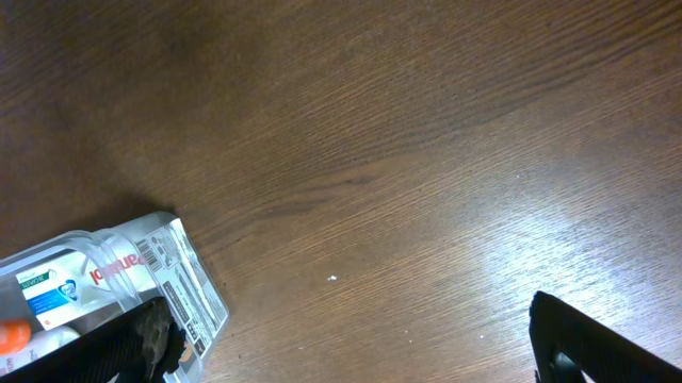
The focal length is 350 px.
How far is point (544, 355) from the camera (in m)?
0.083
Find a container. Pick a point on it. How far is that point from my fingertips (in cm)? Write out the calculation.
Where the fingertips would meet: pixel (337, 317), depth ~ 9.5 cm
Container: pixel (77, 280), depth ~ 26.2 cm
Ahead = object depth - fingertip depth = 26.2 - 9.5 = 16.7 cm
Right of the fingertips ~ -20.0 cm
Down from the fingertips ~ 3.4 cm
Total distance = sqrt(ahead**2 + right**2 + down**2) = sqrt(16.7**2 + (-20.0)**2 + 3.4**2) = 26.3 cm
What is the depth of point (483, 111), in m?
0.252
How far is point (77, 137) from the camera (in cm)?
27.6
